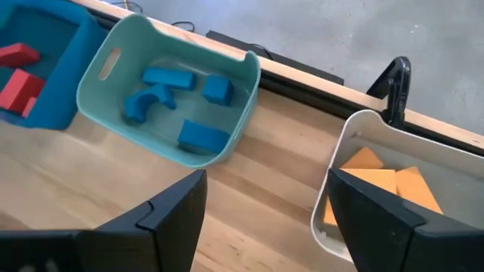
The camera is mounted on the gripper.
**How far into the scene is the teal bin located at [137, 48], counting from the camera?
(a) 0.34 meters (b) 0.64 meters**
a

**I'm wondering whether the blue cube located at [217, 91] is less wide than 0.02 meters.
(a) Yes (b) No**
b

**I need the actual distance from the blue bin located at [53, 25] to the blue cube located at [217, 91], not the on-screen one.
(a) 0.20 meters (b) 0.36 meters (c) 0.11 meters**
b

